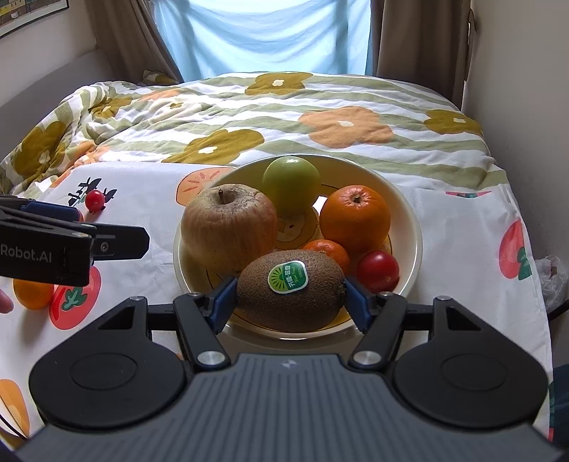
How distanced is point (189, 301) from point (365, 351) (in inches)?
2.49

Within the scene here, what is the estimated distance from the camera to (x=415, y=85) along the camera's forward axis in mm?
1018

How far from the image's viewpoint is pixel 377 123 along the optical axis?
744mm

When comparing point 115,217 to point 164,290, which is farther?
point 115,217

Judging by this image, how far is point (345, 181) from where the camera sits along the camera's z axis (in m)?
0.257

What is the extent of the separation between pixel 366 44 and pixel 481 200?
1.330 m

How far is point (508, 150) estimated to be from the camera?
0.682 meters

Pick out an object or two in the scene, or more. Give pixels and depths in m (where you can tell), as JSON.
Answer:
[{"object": "brown kiwi", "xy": [290, 291], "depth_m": 0.115}, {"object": "cream bowl", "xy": [409, 213], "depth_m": 0.202}, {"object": "green fruit", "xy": [292, 181], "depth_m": 0.221}, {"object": "big yellowish apple", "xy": [228, 227], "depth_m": 0.171}, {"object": "plastic bag", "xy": [551, 281]}, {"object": "cherry tomato", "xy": [379, 270], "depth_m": 0.172}]

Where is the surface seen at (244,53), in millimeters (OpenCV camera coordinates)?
(-249, -971, 1314)

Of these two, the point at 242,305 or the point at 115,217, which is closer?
the point at 242,305

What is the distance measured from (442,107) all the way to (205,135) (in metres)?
0.890

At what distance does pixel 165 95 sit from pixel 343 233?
1168mm

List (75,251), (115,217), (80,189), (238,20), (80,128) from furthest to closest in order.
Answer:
(238,20), (80,128), (80,189), (115,217), (75,251)

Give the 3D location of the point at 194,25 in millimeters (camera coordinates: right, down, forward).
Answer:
(-562, -1170, 1206)

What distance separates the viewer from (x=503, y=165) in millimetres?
723

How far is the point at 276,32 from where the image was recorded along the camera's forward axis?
47.28 inches

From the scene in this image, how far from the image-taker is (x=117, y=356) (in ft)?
0.161

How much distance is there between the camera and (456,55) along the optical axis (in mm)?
892
